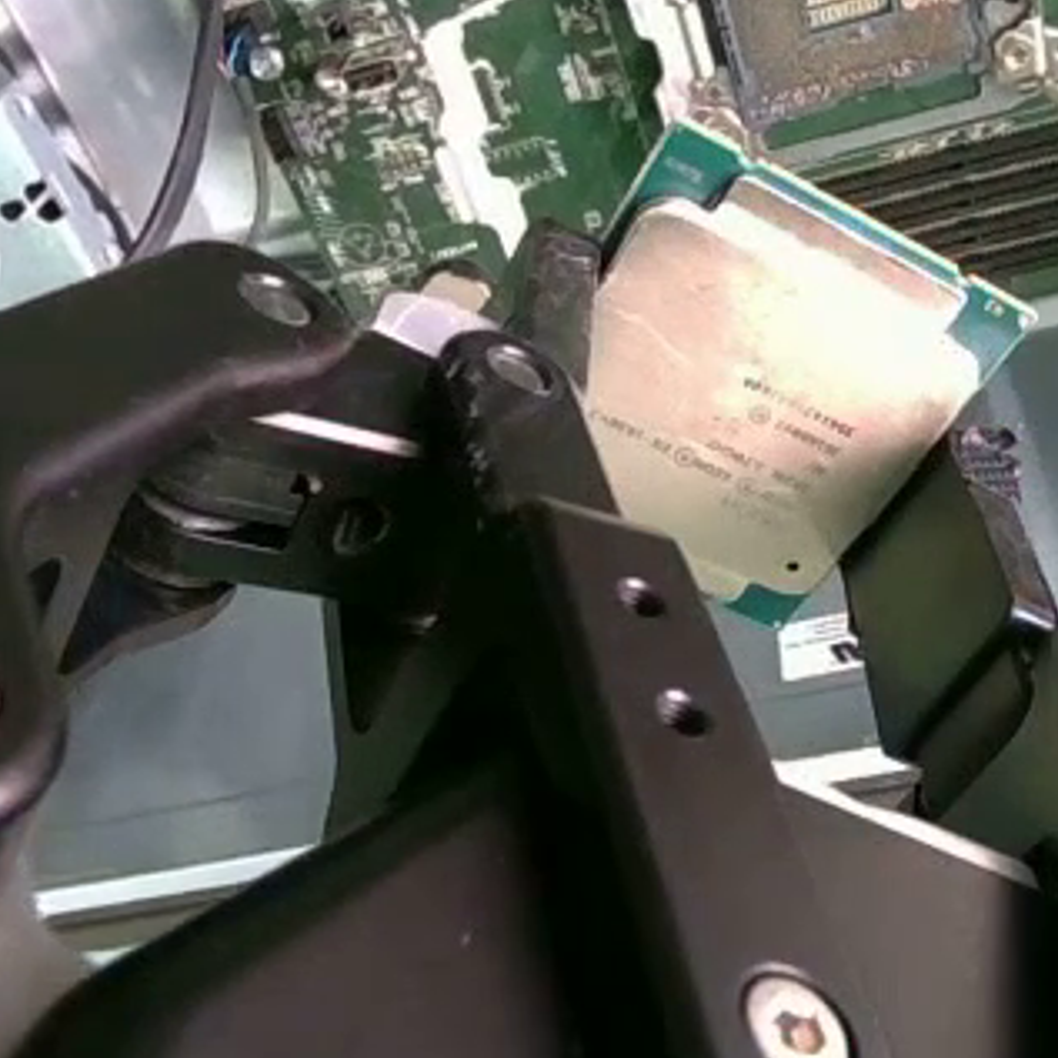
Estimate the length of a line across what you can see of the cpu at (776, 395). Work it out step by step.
Real span ~ 4.2 cm
Edges: (597, 288), (909, 475)
Span in the image = sqrt((909 - 597)**2 + (475 - 288)**2) = 364 px
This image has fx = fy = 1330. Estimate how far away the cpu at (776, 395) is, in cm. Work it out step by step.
Depth = focal length * real span / span in the image = 1330 * 4.2 / 364 = 15.3 cm
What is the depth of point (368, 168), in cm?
32.7
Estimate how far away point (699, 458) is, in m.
0.15
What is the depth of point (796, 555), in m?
0.16
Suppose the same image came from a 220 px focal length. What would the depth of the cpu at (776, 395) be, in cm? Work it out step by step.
Depth = focal length * real span / span in the image = 220 * 4.2 / 364 = 2.5 cm
